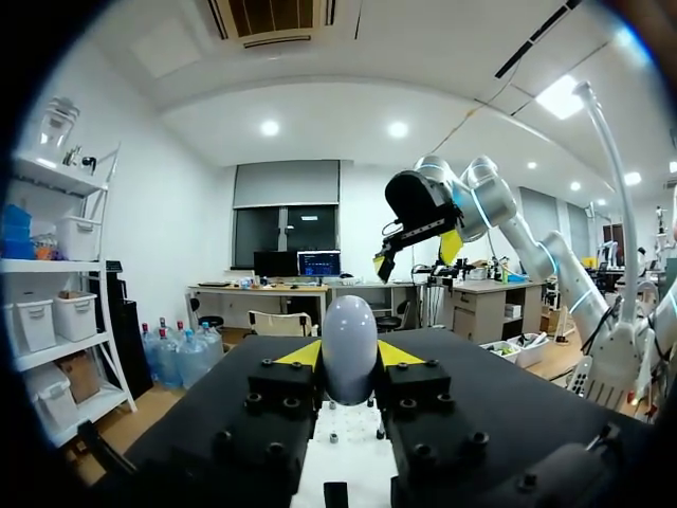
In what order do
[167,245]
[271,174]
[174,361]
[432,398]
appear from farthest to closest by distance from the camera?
[271,174] > [167,245] > [174,361] > [432,398]

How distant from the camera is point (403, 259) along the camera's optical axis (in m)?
2.953

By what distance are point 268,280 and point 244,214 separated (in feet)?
3.698

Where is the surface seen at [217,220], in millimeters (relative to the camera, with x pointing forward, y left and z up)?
(2793, 1902, 546)

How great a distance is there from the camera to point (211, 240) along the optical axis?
8.921ft

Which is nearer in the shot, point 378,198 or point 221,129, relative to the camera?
point 221,129

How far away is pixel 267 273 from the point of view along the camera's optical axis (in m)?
2.577

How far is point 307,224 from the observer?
3.007 meters

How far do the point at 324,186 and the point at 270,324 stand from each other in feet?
7.020

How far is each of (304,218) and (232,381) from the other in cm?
279.8

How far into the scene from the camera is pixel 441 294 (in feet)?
7.799

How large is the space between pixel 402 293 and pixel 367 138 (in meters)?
1.935

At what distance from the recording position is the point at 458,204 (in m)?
0.428

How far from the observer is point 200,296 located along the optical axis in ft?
8.239

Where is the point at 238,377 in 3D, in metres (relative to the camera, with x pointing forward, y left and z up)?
(0.377, 0.231, -0.249)

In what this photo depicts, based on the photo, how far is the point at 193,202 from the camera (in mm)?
2206

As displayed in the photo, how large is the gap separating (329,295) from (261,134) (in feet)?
6.700

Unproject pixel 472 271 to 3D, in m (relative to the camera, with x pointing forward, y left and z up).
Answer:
(2.404, -1.496, -0.158)

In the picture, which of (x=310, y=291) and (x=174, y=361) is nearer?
(x=174, y=361)

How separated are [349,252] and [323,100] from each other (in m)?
1.900

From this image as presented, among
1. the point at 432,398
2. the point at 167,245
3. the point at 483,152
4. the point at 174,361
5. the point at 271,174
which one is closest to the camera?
the point at 432,398

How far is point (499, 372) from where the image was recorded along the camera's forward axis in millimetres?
345
